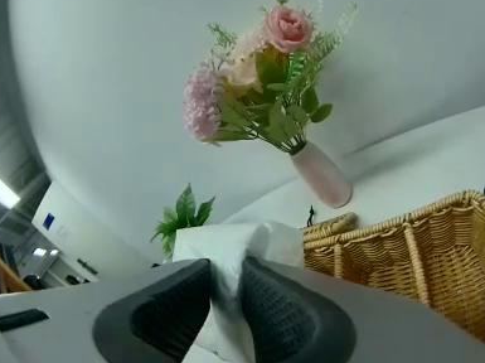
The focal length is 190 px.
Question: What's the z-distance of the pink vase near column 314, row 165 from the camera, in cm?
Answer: 27.4cm

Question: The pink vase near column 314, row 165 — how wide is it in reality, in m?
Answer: 0.052m

